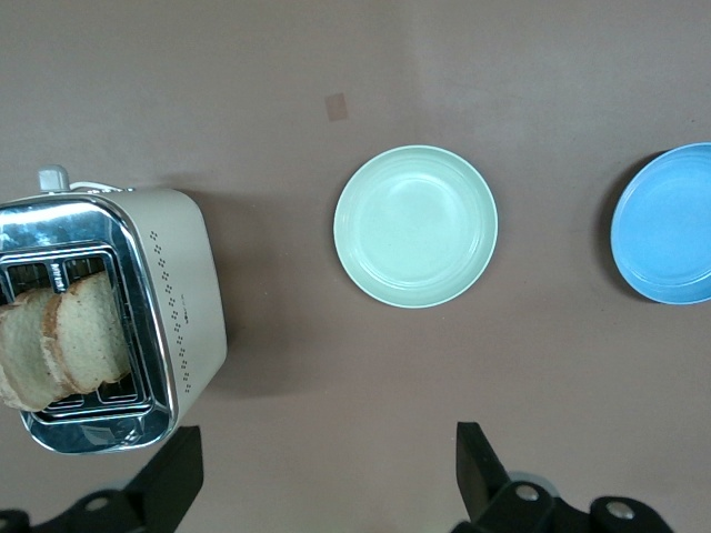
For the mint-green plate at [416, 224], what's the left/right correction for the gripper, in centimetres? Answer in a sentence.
Relative to the jaws, the side-to-side position of the mint-green plate at [416, 224] is 8.1 cm to the right.
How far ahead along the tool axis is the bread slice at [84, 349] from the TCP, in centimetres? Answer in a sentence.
Only counting the approach direction, the bread slice at [84, 349] is forward of the fingertip plane by 20.6 cm.
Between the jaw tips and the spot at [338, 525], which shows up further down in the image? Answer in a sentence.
In the image, the spot at [338, 525] appears further down.
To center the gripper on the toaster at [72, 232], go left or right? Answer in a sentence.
In the photo, the toaster at [72, 232] is found to the left of the gripper.
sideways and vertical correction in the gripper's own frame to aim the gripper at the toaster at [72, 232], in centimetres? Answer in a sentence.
Move the gripper 23.6 cm to the left and 7.7 cm up.
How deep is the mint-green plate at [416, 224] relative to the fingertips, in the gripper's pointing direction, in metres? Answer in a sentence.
Moving straight along its axis, the tool tip reaches the level of the mint-green plate at [416, 224] after 0.383 m.
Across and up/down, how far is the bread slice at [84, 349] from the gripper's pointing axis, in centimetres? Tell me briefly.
Shift 22.9 cm to the left and 2.4 cm down.
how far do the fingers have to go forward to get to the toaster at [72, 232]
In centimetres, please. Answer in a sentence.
Depth-wise, along the approach, the toaster at [72, 232] lies in front of the fingers by 21.0 cm.
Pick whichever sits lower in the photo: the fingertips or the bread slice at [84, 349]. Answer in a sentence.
The fingertips are lower in the photo.
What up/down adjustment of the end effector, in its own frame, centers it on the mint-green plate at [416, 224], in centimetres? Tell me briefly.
Go 8.7 cm up.
